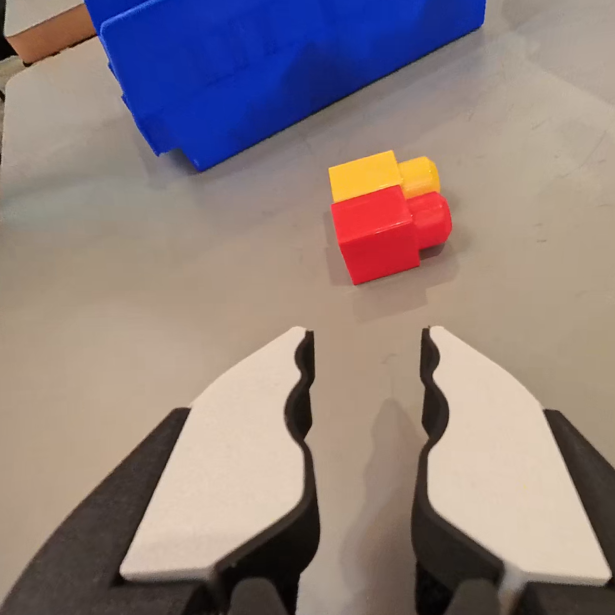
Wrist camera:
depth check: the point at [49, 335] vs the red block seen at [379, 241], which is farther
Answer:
The point at [49, 335]
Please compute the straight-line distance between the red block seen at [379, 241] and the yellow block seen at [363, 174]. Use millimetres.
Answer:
47 millimeters
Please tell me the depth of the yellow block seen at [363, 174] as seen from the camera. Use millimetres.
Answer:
241 millimeters
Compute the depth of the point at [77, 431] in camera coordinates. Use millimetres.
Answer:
237 millimeters
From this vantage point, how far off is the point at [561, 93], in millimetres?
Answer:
281 millimeters
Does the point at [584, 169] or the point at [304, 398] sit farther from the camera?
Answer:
The point at [584, 169]
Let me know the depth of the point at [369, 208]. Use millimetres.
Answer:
222 millimeters
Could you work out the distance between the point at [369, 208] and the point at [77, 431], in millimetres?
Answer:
192 millimeters
